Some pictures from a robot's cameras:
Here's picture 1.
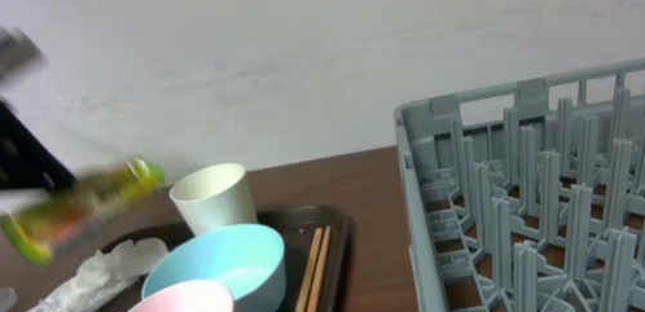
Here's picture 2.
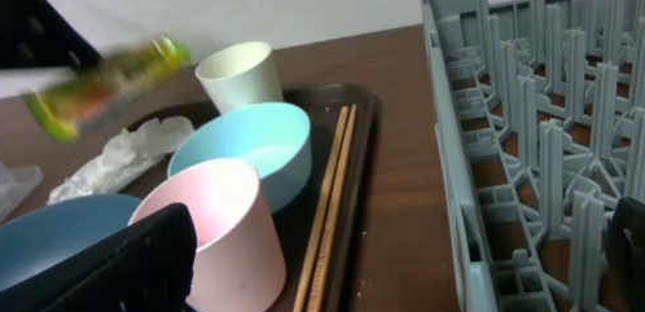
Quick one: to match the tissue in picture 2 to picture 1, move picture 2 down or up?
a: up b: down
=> b: down
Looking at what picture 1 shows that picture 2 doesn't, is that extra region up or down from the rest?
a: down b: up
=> b: up
